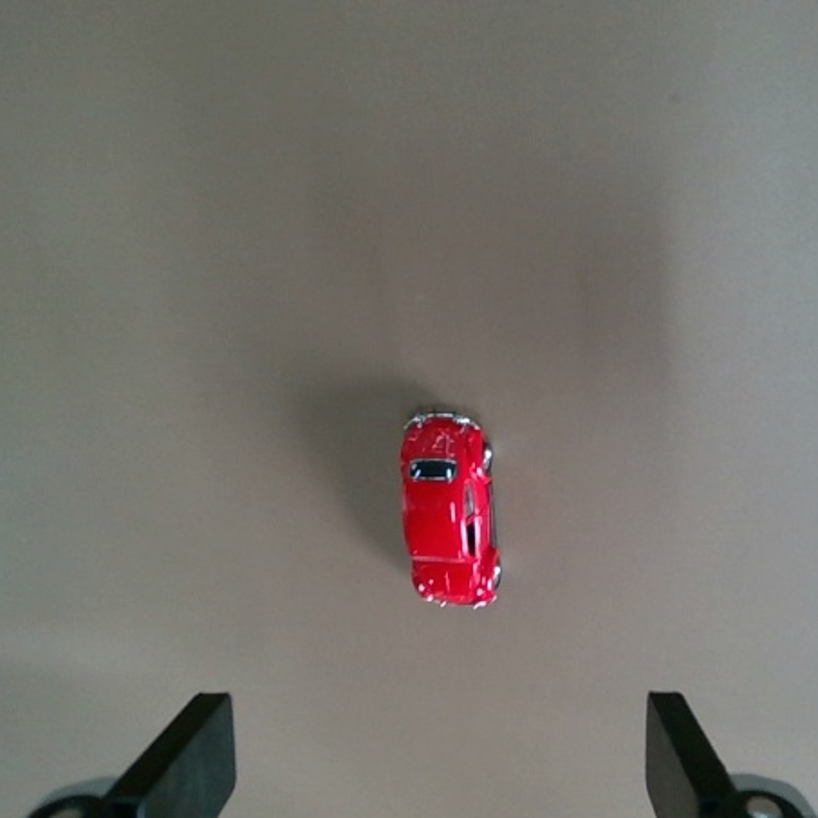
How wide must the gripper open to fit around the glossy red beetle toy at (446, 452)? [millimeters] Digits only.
47
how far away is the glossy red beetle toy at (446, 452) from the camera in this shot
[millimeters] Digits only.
351
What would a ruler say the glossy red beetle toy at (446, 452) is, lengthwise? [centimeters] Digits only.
10.6
